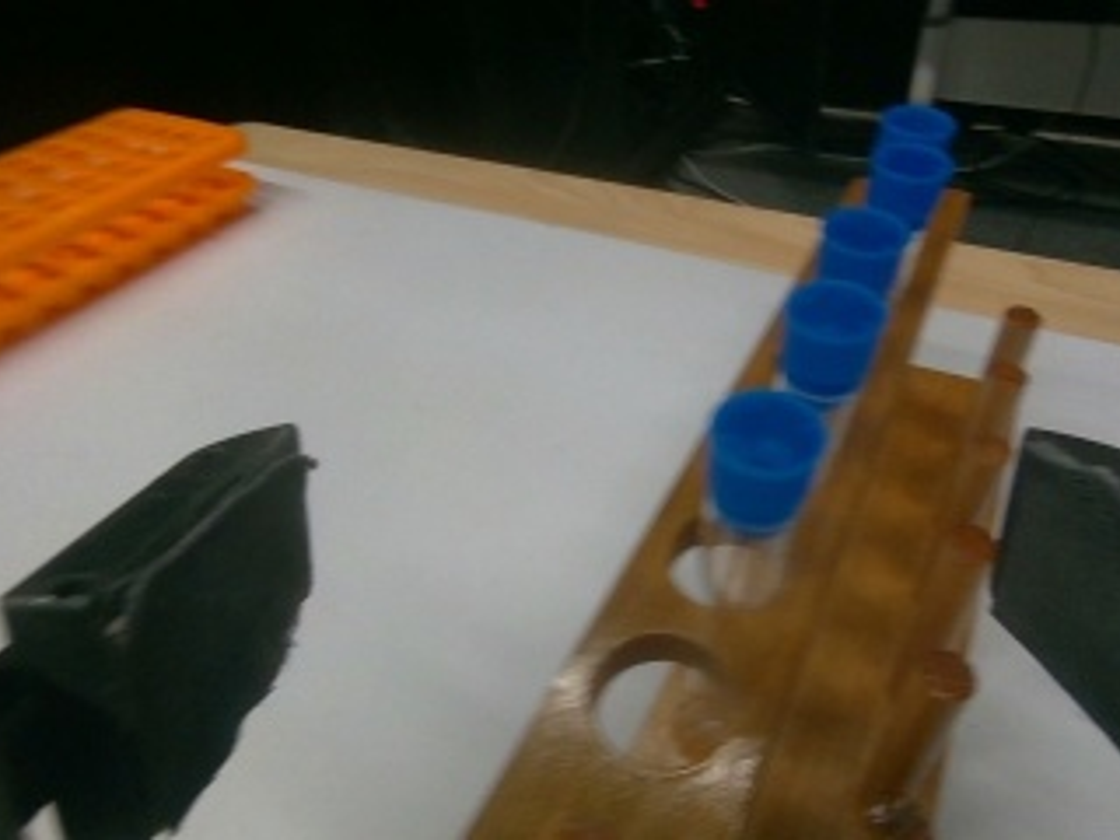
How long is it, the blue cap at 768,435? Looks like 20 mm.
